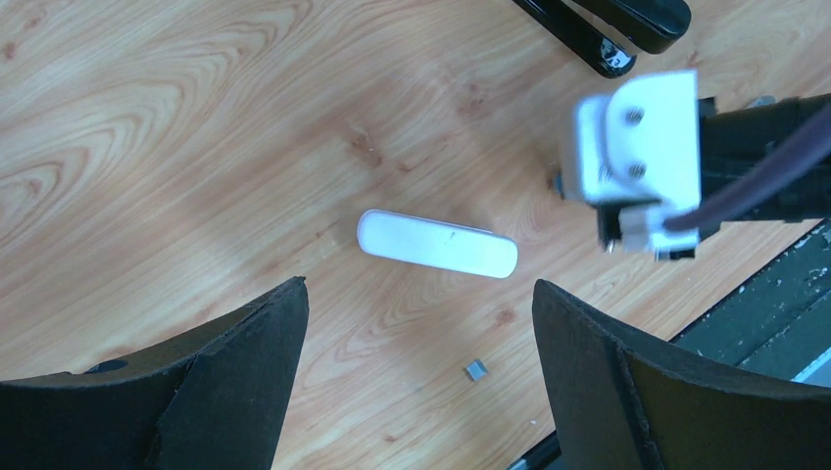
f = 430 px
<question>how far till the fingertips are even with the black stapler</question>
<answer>19.0 cm.</answer>
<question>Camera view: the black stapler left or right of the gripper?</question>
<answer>Right.</answer>
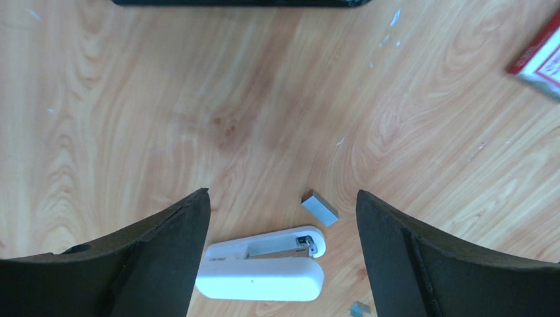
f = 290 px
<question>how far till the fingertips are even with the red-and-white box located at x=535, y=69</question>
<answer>5.1 cm.</answer>
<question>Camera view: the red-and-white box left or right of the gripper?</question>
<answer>Right.</answer>
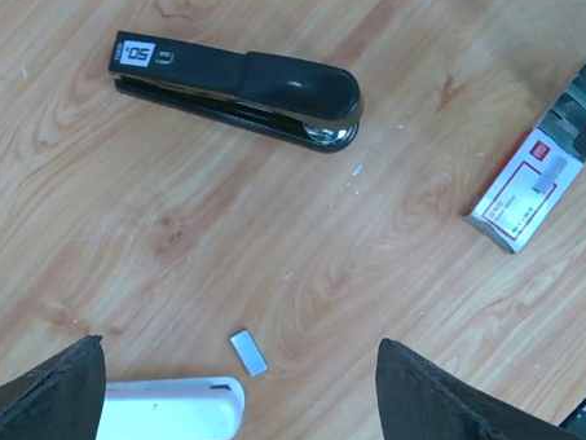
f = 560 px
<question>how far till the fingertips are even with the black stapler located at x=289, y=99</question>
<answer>17.5 cm.</answer>
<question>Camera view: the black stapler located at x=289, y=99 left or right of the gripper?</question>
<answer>Right.</answer>
